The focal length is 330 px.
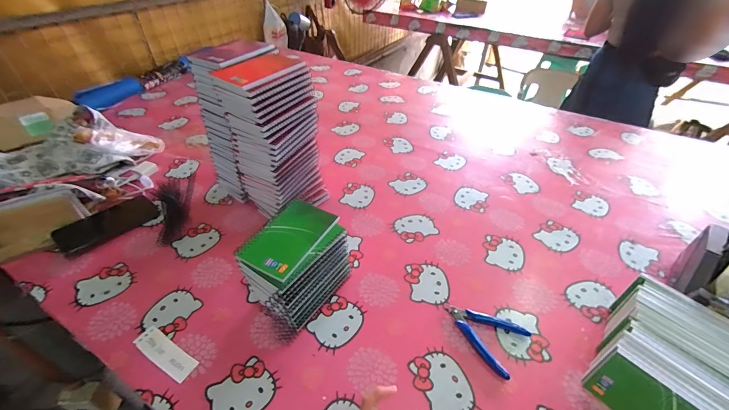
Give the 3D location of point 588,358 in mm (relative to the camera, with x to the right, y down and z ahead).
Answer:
(315, 216, 462)

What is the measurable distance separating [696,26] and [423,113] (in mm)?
1180

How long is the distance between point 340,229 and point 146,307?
1.108ft

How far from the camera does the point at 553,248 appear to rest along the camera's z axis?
625 mm

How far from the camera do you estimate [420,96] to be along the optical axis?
1.163 metres

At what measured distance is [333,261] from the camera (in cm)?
49.9

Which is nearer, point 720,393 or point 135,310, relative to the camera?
point 720,393

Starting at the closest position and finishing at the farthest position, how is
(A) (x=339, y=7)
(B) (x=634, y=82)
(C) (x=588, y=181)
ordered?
1. (C) (x=588, y=181)
2. (B) (x=634, y=82)
3. (A) (x=339, y=7)

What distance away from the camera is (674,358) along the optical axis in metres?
0.392

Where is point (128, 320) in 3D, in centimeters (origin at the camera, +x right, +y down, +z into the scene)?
(-36.5, 17.8, 50.8)

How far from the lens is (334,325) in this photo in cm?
50.2

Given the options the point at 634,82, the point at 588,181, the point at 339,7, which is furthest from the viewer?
the point at 339,7

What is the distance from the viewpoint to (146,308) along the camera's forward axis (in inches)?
20.51

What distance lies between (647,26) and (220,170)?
67.42 inches

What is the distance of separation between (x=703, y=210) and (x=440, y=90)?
784 millimetres

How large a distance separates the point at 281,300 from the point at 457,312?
270 millimetres

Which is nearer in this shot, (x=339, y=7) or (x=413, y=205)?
(x=413, y=205)

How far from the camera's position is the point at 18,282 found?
0.563 meters

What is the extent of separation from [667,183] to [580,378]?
0.676m

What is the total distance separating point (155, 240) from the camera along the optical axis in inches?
24.20

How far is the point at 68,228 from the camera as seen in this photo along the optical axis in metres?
0.612

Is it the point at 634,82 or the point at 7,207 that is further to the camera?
the point at 634,82

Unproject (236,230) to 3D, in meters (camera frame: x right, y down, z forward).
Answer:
(-0.252, 0.050, 0.645)
